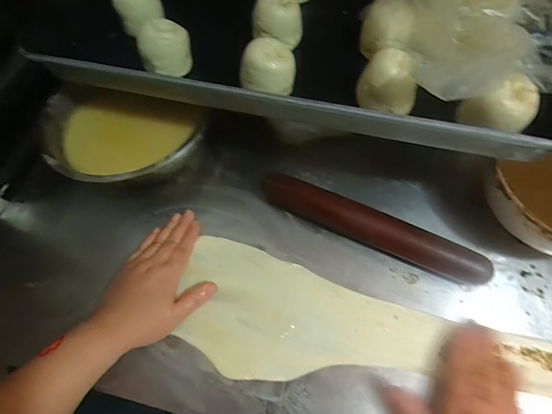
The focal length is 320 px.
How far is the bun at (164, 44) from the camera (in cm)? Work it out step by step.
Edges: (164, 18), (164, 75)
True size ≈ 6.6 cm
Apparent size = 75 - 18 = 57 px
Depth = focal length * true size / apparent size = 320 * 6.6 / 57 = 37.1 cm
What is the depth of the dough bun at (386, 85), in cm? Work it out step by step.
Edges: (391, 47), (391, 113)
True size ≈ 6.8 cm
Apparent size = 113 - 47 = 66 px
Depth = focal length * true size / apparent size = 320 * 6.8 / 66 = 33.0 cm
